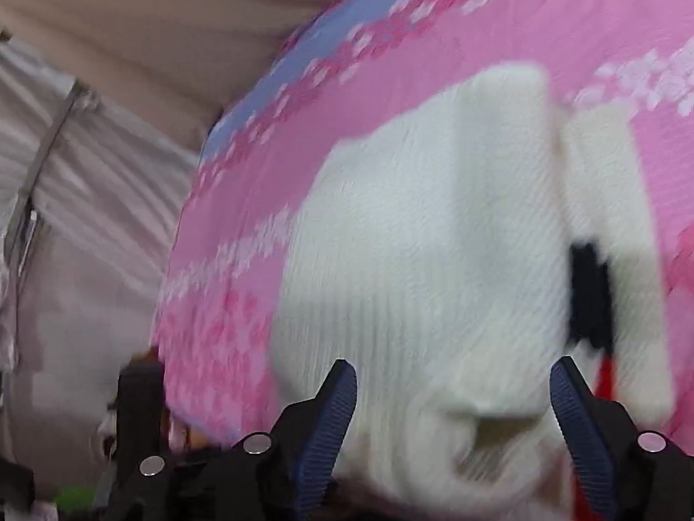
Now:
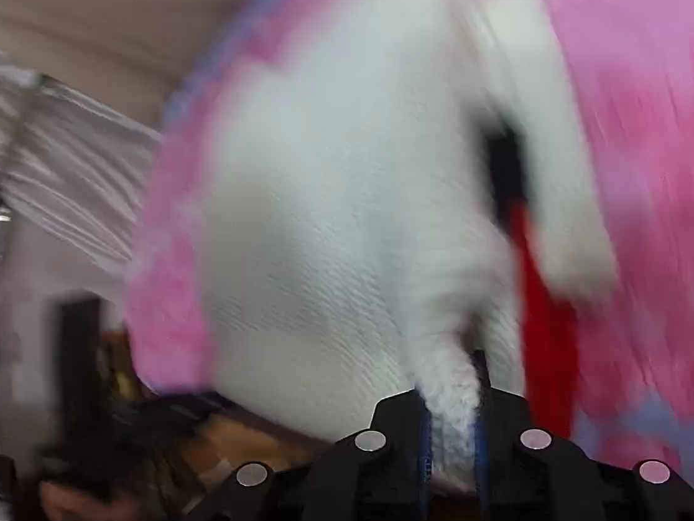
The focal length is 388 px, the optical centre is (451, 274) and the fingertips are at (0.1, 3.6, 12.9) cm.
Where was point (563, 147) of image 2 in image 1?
[643, 284]
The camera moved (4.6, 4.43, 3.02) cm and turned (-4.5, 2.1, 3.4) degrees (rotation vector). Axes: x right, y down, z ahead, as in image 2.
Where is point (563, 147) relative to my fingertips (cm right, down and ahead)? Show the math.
Match in image 1: (643, 284)
Lens distortion: too large to triangulate
Depth by eye ≈ 14.7 cm
Right of the camera ≈ 4.5 cm
Down from the camera ≈ -5.1 cm
From the fingertips = (right, down, depth) - fingertips = (4.5, -5.1, 14.7) - (0.1, 3.6, 12.9) = (4.4, -8.7, 1.8) cm
Between the fingers? no
